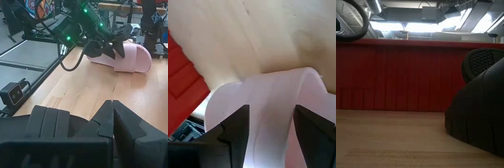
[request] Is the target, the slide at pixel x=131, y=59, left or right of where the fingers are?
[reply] right
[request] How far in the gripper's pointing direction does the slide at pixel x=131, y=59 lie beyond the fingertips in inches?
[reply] 16.7
